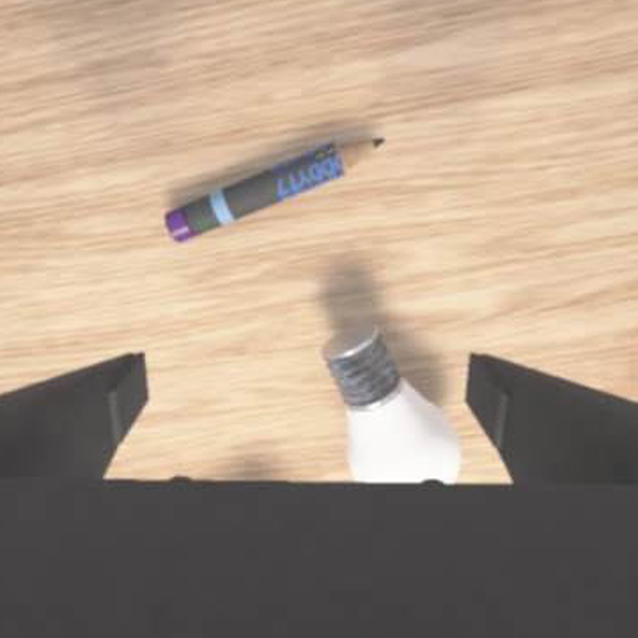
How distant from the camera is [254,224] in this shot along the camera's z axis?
0.694 feet

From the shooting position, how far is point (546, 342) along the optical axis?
0.231 meters

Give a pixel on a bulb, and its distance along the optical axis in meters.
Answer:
(387,415), 0.198 meters

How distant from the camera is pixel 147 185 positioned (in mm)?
206

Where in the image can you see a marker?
(266, 188)

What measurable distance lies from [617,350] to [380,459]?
0.393 feet

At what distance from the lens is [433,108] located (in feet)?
0.656

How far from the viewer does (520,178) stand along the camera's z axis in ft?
0.686

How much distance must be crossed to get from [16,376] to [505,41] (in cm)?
25.1

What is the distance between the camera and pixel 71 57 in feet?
0.624

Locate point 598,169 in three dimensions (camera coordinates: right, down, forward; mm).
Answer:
(111, -60, 209)

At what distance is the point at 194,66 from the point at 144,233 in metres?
0.069

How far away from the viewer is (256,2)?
18.7 cm

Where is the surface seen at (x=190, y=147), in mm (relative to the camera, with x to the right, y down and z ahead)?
(-52, -69, 202)

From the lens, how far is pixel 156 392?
0.234 metres
